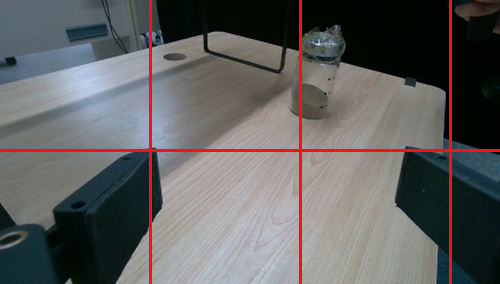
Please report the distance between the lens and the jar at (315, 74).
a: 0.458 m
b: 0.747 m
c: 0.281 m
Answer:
a
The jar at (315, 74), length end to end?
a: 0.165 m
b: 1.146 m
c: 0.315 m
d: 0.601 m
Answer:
a
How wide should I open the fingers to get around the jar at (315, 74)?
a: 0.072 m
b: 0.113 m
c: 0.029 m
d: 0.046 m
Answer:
a
